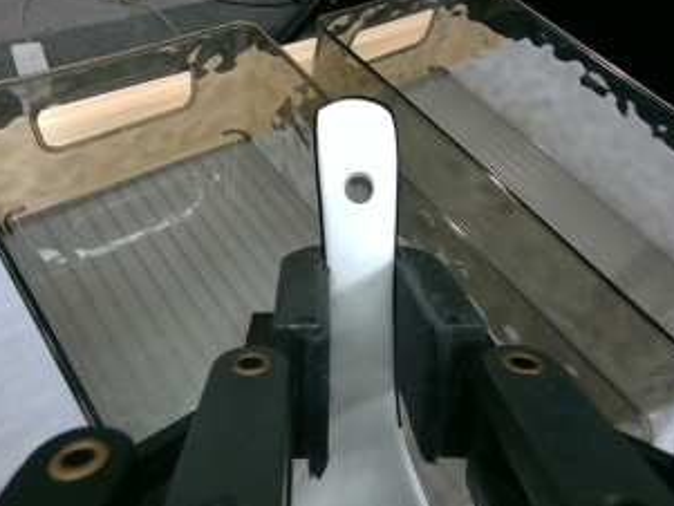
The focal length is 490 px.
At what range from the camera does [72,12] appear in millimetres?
1397

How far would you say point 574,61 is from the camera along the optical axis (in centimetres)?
32.8

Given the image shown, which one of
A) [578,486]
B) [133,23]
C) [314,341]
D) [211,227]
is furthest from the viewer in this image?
[133,23]

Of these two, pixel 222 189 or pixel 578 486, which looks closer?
pixel 578 486

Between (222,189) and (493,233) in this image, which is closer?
(493,233)

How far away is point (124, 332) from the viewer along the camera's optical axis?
8.85 inches

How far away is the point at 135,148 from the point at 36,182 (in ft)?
0.175

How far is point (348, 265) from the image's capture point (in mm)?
86

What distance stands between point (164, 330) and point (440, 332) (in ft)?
0.615

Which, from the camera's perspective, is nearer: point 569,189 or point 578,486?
point 578,486

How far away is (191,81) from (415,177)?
0.435 ft

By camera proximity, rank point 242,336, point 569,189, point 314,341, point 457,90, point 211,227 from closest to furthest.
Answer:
point 314,341 < point 242,336 < point 211,227 < point 569,189 < point 457,90

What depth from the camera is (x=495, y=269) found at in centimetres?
19.9

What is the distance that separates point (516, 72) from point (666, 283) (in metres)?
0.177

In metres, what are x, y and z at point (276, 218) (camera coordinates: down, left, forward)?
(-0.020, 0.035, 0.281)

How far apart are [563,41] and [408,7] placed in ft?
0.346

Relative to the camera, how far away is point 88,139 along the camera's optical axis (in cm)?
24.6

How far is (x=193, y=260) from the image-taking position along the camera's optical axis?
254 millimetres

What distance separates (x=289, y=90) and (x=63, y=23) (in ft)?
4.783

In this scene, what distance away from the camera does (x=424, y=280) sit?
0.279ft

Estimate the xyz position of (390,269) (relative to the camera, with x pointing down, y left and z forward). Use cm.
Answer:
(0.3, -1.0, 8.8)

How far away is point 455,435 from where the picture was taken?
0.077 m

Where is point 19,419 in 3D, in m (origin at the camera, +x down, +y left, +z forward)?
(0.070, 0.134, 0.197)
